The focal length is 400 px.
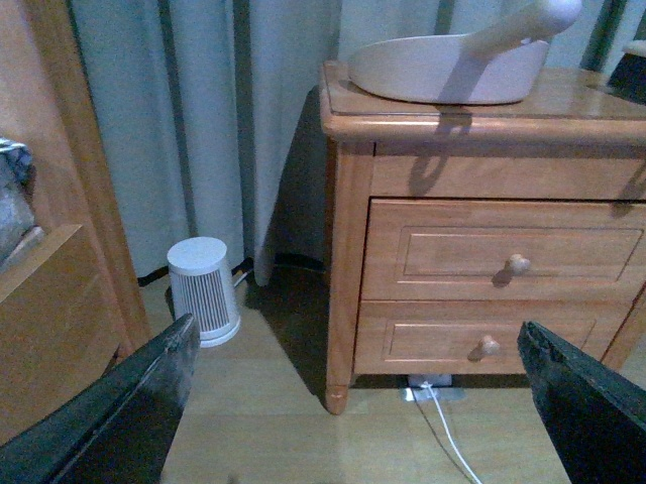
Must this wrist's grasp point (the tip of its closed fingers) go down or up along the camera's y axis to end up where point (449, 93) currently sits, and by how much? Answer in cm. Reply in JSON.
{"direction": "up", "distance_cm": 18.0}

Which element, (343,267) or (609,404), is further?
(343,267)

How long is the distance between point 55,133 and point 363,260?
0.37m

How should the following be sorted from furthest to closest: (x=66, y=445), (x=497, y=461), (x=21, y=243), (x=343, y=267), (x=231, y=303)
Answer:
(x=231, y=303) → (x=497, y=461) → (x=343, y=267) → (x=21, y=243) → (x=66, y=445)

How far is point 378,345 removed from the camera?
22.42 inches

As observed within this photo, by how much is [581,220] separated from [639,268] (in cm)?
10.3

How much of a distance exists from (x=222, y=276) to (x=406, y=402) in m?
0.41

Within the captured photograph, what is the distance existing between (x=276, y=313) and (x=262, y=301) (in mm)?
51

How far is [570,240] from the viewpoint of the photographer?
471 millimetres

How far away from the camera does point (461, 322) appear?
1.777ft

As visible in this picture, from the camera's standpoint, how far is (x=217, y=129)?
28.59 inches

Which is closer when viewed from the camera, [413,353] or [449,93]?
[449,93]

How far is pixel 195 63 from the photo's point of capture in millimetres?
655

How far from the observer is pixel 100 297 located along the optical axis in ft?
1.56

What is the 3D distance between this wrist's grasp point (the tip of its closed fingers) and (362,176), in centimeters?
33.6

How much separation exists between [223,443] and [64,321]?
1.124 feet

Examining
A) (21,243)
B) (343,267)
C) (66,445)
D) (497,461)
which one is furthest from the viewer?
(497,461)

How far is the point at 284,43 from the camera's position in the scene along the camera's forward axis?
0.67 meters

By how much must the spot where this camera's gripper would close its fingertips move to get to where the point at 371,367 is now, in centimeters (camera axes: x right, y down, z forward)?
(6.4, 15.6, 49.4)

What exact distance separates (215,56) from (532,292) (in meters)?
0.61

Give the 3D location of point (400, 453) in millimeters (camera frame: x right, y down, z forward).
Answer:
(120, 318, 617)

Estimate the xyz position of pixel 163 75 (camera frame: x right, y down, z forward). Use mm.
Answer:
(-281, -305, 705)

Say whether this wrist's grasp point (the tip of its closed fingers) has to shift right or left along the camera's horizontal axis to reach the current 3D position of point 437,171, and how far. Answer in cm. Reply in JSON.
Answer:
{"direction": "right", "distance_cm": 11.3}

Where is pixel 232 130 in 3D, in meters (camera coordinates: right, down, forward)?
(-0.167, -0.218, 0.748)

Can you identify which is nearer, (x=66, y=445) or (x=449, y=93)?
(x=66, y=445)

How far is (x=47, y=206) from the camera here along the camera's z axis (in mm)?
441

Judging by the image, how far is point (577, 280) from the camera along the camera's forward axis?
495 mm
